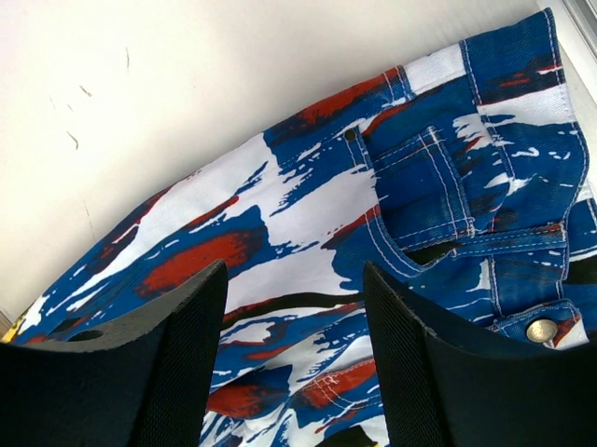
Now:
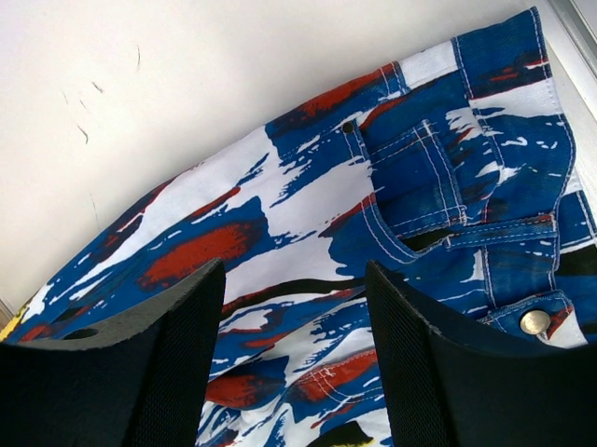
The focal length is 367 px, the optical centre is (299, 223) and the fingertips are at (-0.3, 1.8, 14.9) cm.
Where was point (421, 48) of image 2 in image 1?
[427, 52]
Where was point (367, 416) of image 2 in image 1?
[372, 421]
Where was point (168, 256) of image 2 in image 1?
[166, 265]
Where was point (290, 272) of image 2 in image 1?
[292, 284]
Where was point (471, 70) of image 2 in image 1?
[480, 75]
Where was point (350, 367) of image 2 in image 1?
[354, 374]
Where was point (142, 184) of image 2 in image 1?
[137, 194]
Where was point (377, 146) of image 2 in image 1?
[380, 153]
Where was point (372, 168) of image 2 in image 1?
[376, 176]
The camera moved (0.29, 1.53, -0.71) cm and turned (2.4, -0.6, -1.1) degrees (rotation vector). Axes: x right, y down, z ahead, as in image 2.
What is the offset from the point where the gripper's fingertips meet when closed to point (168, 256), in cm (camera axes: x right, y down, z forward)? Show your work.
In image 1: (166, 265)
Lens distortion: small
Corrected for the turn = (166, 265) rotated by (-2.4, 0.6, 1.1) degrees = (169, 278)
Shift in y = 278 − 256 = 22 px
Pixels from centre = 278 − 223 = 55 px
Depth = (focal length × move down − pixels from centre × move ahead) ÷ shift = (367 × 1.53 − 55 × (-0.71)) ÷ 22 = (561.51 − (-39.05)) ÷ 22 = 600.56 ÷ 22 = 27.3 cm
Right of the camera ≈ -9.9 cm
Down from the camera ≈ 2.5 cm
From the fingertips = (right, down, depth) − fingertips = (-9.9, 2.5, 27.3) − (-0.3, 1.8, 14.9) = (-9.6, 0.7, 12.4) cm
Between the fingers? no
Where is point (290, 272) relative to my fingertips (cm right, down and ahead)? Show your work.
In image 1: (292, 284)
Lens distortion: small
Corrected for the turn = (292, 284) rotated by (-2.4, 0.6, 1.1) degrees = (294, 300)
Shift in y = 300 − 272 = 28 px
Pixels from centre = 300 − 223 = 77 px
Depth = (focal length × move down − pixels from centre × move ahead) ÷ shift = (367 × 1.53 − 77 × (-0.71)) ÷ 28 = (561.51 − (-54.67)) ÷ 28 = 616.18 ÷ 28 = 22.0 cm
Right of the camera = (x − centre x) × depth ÷ focal length = (290 − 299) × 22.0 ÷ 367 = -0.5 cm
Down from the camera = (y − centre y) × depth ÷ focal length = (272 − 223) × 22.0 ÷ 367 = 2.9 cm
From the fingertips = (right, down, depth) − fingertips = (-0.5, 2.9, 22.0) − (-0.3, 1.8, 14.9) = (-0.2, 1.1, 7.1) cm
Between the fingers? no
